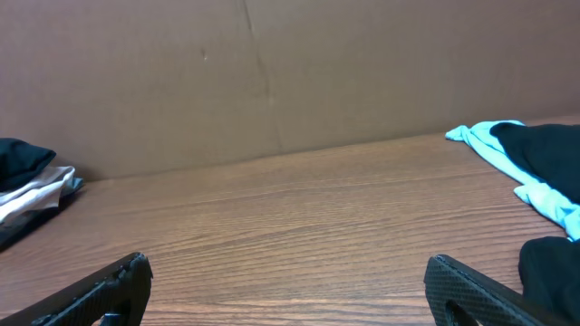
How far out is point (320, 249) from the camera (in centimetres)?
36.6

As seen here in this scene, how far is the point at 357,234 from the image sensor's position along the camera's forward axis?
376 mm

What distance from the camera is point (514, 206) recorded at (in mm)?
361

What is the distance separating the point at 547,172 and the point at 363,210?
23.2cm

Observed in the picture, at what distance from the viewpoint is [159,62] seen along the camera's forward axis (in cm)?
57.6

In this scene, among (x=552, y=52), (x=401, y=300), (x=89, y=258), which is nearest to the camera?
(x=401, y=300)

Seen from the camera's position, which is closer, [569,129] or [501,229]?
[501,229]

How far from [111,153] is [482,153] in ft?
2.535

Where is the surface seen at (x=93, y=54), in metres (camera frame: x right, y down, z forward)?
(-0.385, -0.213, 0.579)

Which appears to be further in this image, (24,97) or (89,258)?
(24,97)

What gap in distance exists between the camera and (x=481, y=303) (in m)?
0.069

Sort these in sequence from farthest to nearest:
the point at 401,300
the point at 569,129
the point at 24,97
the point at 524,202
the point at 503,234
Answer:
the point at 24,97 > the point at 569,129 > the point at 524,202 > the point at 503,234 > the point at 401,300

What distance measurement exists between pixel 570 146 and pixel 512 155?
0.221 feet

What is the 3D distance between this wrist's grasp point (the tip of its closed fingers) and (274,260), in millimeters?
286

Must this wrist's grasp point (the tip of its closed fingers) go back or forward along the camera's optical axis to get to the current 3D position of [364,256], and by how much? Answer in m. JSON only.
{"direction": "forward", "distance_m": 0.246}

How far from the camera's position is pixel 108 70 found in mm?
593

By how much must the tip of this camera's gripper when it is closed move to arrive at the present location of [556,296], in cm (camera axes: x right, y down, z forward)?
(22.0, 7.5, 14.3)

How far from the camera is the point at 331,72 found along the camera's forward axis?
56.0 cm

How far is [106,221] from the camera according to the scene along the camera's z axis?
547 mm

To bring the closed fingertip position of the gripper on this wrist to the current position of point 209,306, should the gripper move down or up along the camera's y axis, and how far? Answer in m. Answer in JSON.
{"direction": "down", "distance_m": 0.125}

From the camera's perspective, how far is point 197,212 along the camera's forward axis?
1.666 feet

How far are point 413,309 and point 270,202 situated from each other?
272 millimetres

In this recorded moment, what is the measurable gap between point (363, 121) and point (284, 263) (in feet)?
1.178

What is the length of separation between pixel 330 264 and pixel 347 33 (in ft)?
1.310

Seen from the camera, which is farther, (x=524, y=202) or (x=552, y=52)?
(x=552, y=52)

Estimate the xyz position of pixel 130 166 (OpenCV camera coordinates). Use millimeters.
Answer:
(-380, 11, 712)

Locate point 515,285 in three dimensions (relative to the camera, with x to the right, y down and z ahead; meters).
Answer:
(0.211, 0.115, 0.270)
